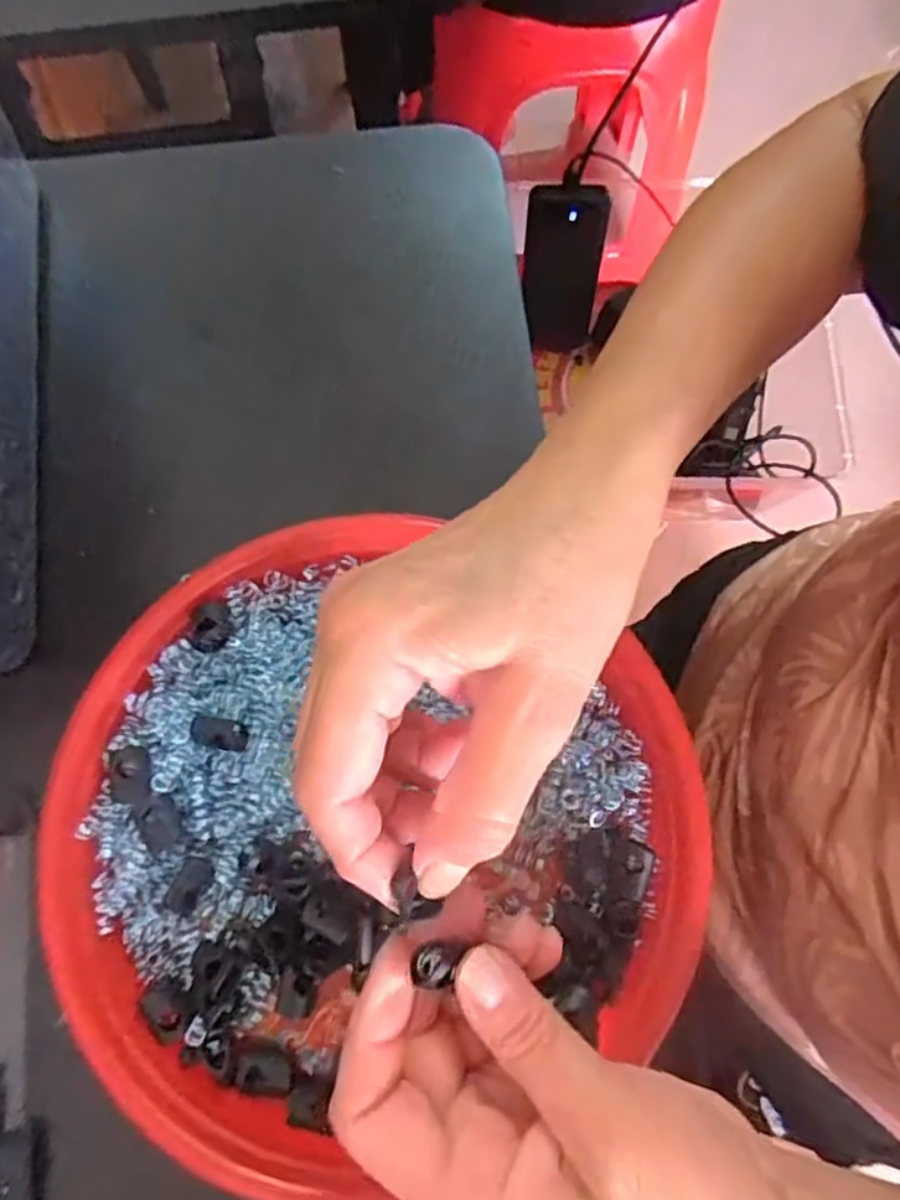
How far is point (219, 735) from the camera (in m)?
0.273
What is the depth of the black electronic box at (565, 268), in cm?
71.8
